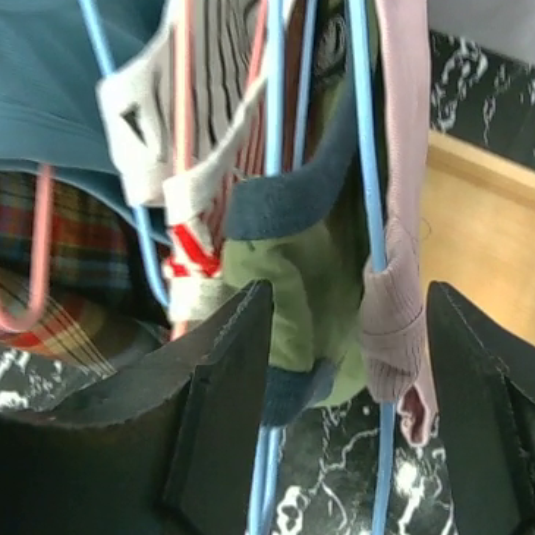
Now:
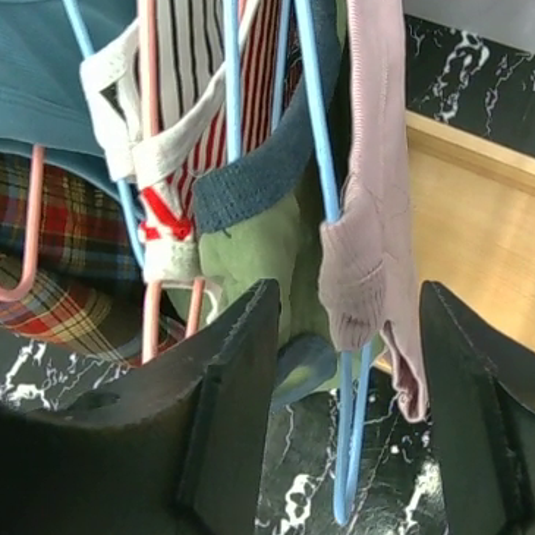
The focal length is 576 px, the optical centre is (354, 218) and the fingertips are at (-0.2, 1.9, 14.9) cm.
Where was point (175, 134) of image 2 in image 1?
[208, 168]
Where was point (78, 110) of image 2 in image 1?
[90, 126]
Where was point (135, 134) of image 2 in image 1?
[155, 157]
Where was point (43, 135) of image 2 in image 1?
[54, 154]
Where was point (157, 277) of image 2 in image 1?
[184, 318]
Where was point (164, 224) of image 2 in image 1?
[194, 262]
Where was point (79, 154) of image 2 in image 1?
[89, 171]
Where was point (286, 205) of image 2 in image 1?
[318, 229]
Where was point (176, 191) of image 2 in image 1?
[207, 226]
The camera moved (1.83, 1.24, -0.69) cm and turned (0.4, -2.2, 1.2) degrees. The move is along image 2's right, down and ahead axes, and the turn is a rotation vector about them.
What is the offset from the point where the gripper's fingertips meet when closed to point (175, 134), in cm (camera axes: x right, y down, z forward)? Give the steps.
Match in image 1: (208, 168)
Lens distortion: small
Without the rotation = (208, 168) rotated by (-0.4, 2.2, -1.2) degrees = (230, 175)
Disparity in x = 230 − 175 = 55 px
Pixels from centre = 230 − 354 = -124 px
Depth = (focal length × move right − pixels from centre × move ahead) ÷ disparity = (576 × 1.83 − (-124) × (-0.69)) ÷ 55 = (1054.08 − 85.56) ÷ 55 = 968.52 ÷ 55 = 17.6 cm
Right of the camera = (x − centre x) × depth ÷ focal length = (175 − 354) × 17.6 ÷ 576 = -5.5 cm
Down from the camera = (y − centre y) × depth ÷ focal length = (134 − 218) × 17.6 ÷ 576 = -2.6 cm
Offset = (right, down, depth) − fingertips = (-5.5, -2.6, 17.6) − (-0.2, 1.9, 14.9) = (-5.3, -4.5, 2.7) cm
Between the fingers? no
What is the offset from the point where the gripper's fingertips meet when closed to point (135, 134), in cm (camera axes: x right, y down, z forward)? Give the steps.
Match in image 1: (155, 157)
Lens distortion: small
Without the rotation = (155, 157) rotated by (-0.4, 2.2, -1.2) degrees = (178, 166)
Disparity in x = 178 − 135 = 43 px
Pixels from centre = 178 − 354 = -176 px
Depth = (focal length × move right − pixels from centre × move ahead) ÷ disparity = (576 × 1.83 − (-176) × (-0.69)) ÷ 43 = (1054.08 − 121.44) ÷ 43 = 932.64 ÷ 43 = 21.7 cm
Right of the camera = (x − centre x) × depth ÷ focal length = (135 − 354) × 21.7 ÷ 576 = -8.3 cm
Down from the camera = (y − centre y) × depth ÷ focal length = (134 − 218) × 21.7 ÷ 576 = -3.2 cm
Offset = (right, down, depth) − fingertips = (-8.3, -3.2, 21.7) − (-0.2, 1.9, 14.9) = (-8.1, -5.1, 6.8) cm
Between the fingers? no
